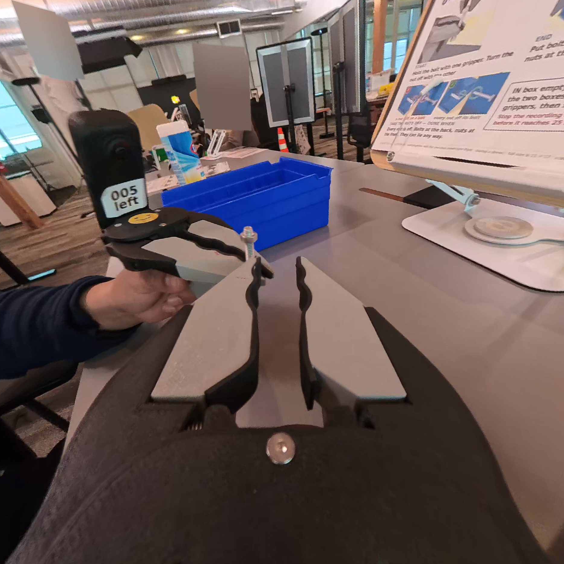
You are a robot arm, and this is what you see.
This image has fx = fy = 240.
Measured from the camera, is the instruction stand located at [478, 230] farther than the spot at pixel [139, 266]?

yes

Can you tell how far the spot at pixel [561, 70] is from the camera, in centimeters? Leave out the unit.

20.3

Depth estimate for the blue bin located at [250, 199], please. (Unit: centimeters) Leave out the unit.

36.7

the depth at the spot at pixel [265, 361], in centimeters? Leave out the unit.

24.8

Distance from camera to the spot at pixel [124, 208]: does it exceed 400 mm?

no

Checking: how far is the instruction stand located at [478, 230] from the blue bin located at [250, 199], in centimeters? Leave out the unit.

33.2

